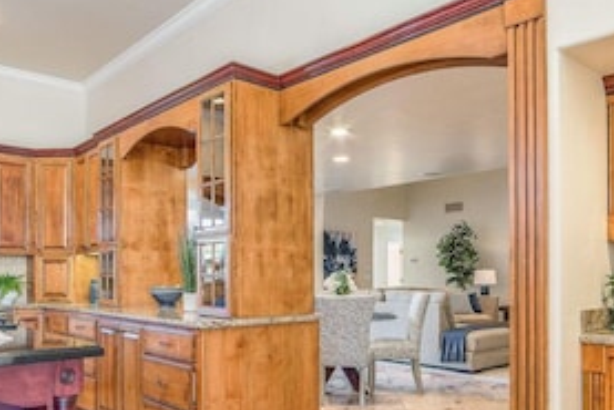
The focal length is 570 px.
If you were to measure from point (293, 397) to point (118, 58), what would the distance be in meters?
3.90

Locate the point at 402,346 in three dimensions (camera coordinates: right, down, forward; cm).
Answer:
(94, 143, 548)

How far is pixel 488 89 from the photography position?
5.13 metres

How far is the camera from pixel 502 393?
219 inches

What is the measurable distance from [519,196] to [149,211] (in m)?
3.29

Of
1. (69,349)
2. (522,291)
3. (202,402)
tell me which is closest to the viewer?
(69,349)

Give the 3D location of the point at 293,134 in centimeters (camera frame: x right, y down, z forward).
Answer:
(-9, -44, 387)

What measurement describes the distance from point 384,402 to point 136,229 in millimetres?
2794

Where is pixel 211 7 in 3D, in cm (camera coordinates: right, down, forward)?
(-75, -150, 466)

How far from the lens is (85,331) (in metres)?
4.65

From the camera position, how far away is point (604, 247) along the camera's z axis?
2.69m

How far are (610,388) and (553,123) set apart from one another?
1.19 metres

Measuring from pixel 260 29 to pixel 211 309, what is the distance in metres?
1.98

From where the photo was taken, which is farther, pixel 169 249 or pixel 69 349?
pixel 169 249

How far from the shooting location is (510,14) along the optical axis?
2.61 metres

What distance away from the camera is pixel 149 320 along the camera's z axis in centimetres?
376

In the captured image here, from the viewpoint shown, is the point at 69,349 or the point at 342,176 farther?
the point at 342,176

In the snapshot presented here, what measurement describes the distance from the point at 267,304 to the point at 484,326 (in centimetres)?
463

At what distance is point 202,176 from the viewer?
3855 mm

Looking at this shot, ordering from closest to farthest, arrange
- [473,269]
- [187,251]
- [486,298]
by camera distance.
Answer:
[187,251] → [486,298] → [473,269]

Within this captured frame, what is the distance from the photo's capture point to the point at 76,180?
575 centimetres

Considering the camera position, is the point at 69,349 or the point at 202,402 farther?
the point at 202,402

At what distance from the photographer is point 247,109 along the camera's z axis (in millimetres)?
3629
